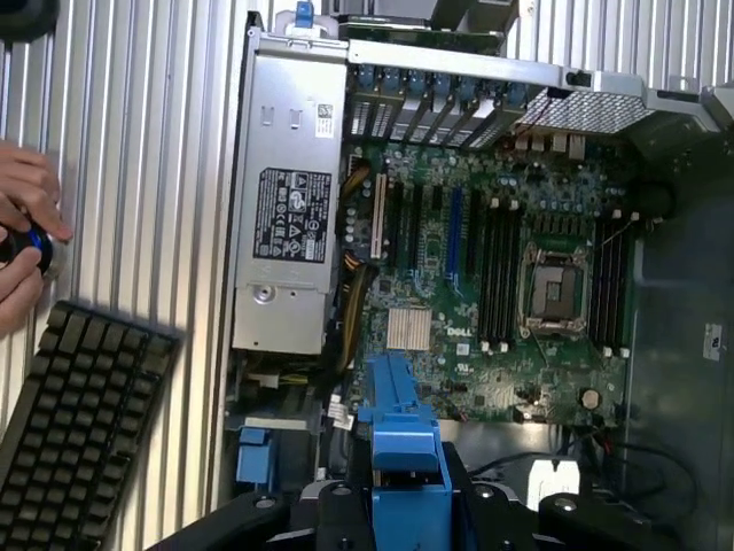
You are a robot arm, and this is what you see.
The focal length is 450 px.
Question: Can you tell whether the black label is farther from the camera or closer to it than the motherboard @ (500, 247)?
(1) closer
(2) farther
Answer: 1

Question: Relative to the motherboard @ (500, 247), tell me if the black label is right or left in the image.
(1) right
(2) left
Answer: 2

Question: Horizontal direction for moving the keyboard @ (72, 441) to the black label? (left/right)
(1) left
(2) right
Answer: 2

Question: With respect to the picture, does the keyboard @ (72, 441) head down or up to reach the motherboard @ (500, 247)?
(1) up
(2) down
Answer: 1

